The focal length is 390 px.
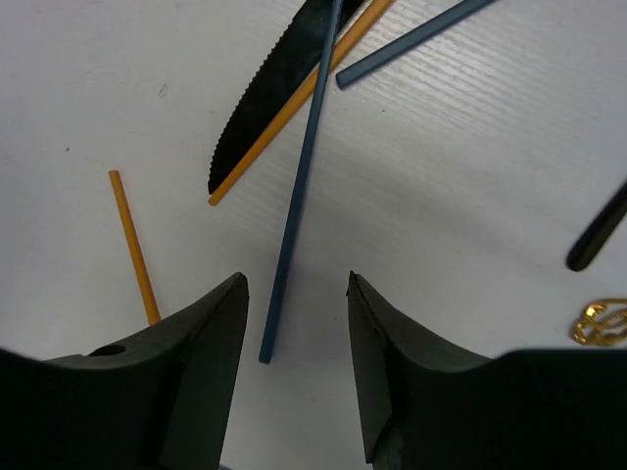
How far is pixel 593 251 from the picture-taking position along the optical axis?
0.583 feet

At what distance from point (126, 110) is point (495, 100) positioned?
0.17 metres

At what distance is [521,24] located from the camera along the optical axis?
6.14 inches

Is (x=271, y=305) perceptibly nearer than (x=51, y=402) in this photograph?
No

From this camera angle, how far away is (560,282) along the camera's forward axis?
18.5cm

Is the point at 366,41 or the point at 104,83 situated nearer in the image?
the point at 366,41

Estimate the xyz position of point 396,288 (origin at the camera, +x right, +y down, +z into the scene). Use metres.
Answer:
(0.042, 0.024, 0.198)

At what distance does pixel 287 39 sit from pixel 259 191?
0.07m

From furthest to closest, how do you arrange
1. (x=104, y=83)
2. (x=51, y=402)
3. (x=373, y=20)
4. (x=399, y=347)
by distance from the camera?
1. (x=104, y=83)
2. (x=373, y=20)
3. (x=399, y=347)
4. (x=51, y=402)

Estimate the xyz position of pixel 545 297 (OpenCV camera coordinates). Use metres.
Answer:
(0.115, 0.028, 0.189)

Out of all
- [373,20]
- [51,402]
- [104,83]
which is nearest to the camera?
[51,402]

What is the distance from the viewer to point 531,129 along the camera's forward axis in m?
0.17

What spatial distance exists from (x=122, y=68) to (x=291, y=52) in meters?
0.08

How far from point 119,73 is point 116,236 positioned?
0.08 metres

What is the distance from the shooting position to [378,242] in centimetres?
19.2

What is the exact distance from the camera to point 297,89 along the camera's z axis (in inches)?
6.86

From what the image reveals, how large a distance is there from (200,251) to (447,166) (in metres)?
0.13

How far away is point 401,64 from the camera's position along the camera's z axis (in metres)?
0.17

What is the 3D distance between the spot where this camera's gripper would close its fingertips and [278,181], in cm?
6.1

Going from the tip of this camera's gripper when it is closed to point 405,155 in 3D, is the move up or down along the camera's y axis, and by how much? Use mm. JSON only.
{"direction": "up", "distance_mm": 56}

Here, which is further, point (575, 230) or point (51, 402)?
point (575, 230)

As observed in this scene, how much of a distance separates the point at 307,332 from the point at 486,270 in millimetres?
99

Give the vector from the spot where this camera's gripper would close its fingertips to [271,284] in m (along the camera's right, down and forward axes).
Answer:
(-0.016, 0.007, 0.057)

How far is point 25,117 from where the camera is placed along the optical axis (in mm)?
196

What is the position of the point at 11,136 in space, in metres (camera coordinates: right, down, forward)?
(-0.160, -0.055, 0.200)

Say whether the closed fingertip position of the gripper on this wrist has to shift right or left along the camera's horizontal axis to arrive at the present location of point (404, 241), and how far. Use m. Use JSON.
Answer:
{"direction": "right", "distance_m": 0.051}

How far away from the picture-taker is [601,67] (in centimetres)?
15.7
